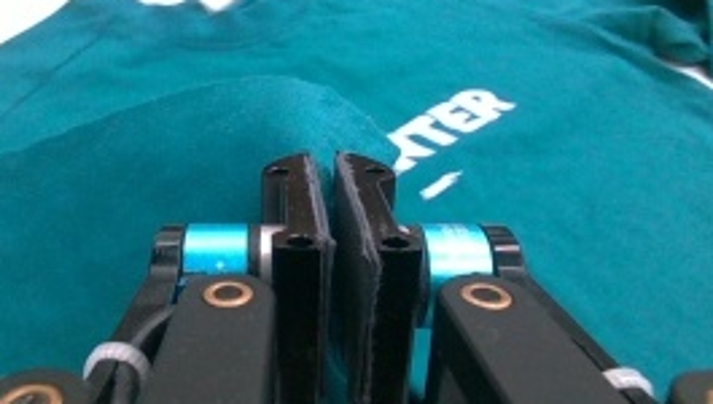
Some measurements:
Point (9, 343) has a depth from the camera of 160 mm.
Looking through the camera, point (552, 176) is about 278 mm away.
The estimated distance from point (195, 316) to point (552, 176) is 237 mm.
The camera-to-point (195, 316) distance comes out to 67 mm.
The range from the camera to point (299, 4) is 330 mm.
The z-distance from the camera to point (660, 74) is 350 mm.
